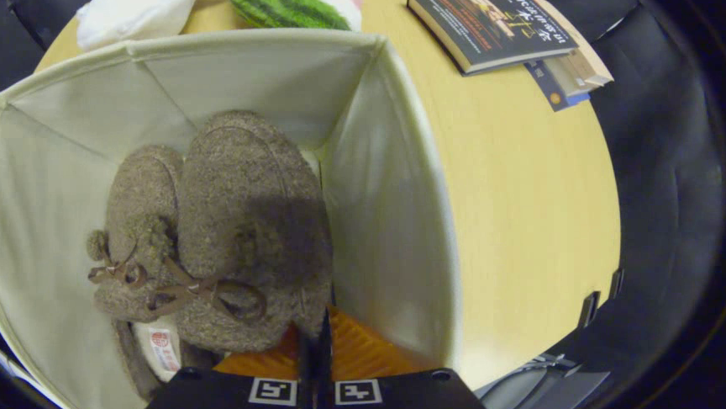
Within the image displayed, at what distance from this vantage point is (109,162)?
0.132m

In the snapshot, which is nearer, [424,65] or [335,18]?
[335,18]

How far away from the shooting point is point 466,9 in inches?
10.98

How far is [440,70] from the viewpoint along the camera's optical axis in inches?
12.24

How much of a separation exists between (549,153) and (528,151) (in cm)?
6.5

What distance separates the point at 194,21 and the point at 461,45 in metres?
0.358

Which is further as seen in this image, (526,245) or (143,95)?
(526,245)

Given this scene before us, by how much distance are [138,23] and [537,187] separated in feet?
1.715

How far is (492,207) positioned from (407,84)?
0.259m

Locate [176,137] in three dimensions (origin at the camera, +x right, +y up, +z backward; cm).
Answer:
(-11.7, 4.8, -13.8)

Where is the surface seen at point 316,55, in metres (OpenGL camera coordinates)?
(-0.016, 0.066, -0.090)

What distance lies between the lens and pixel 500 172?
0.306 meters

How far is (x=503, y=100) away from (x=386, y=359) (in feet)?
1.323

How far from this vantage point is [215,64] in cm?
8.3

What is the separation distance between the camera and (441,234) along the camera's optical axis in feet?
0.255

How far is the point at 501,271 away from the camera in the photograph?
0.287 meters

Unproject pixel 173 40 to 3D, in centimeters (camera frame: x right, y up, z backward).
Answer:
(-6.6, 6.8, -6.1)

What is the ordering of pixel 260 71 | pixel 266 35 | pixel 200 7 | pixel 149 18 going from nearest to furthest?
1. pixel 266 35
2. pixel 260 71
3. pixel 149 18
4. pixel 200 7

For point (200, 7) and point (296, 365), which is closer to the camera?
point (296, 365)

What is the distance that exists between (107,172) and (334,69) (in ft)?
0.603

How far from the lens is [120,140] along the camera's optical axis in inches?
4.63

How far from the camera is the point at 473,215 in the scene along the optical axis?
0.284m

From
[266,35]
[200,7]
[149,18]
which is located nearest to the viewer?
[266,35]
